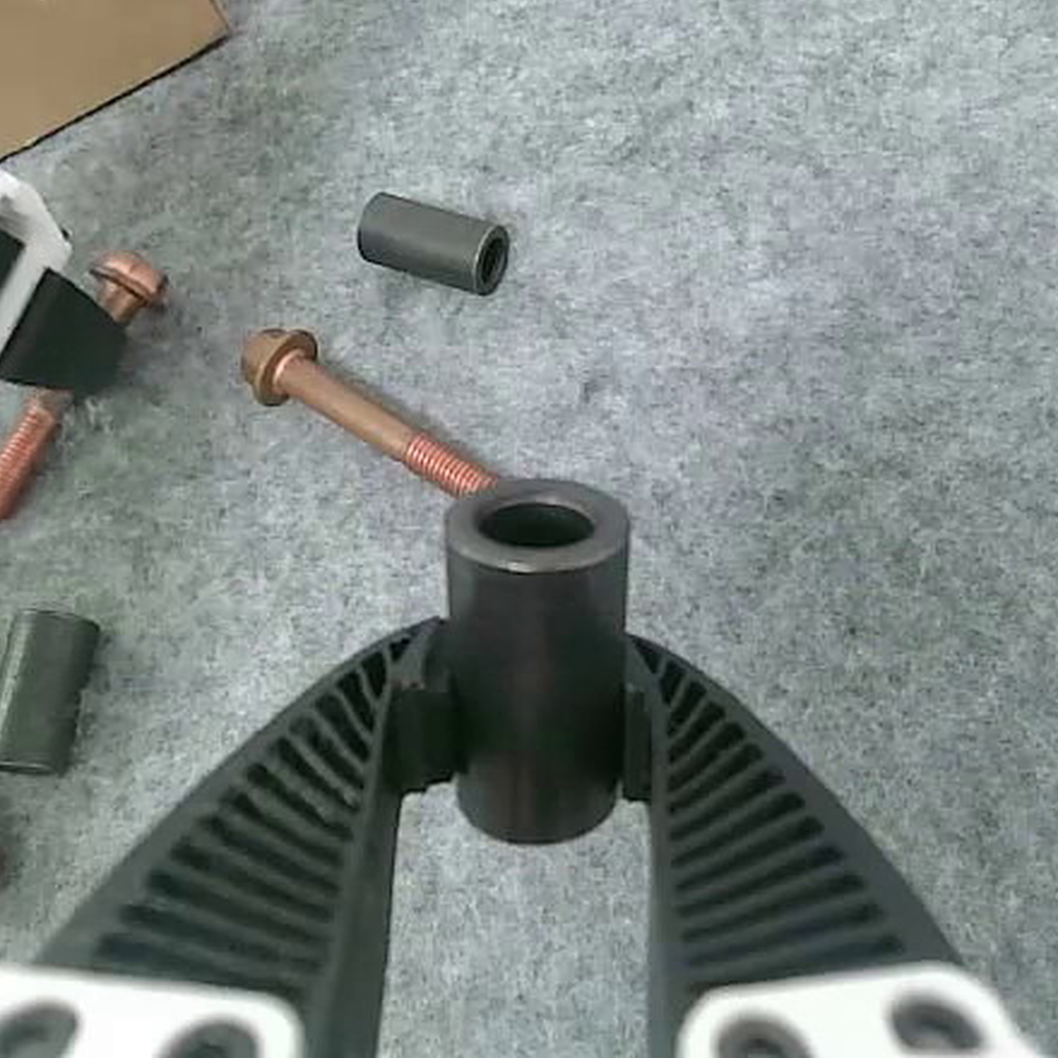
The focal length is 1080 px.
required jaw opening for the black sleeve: 20 mm
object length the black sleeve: 42 mm
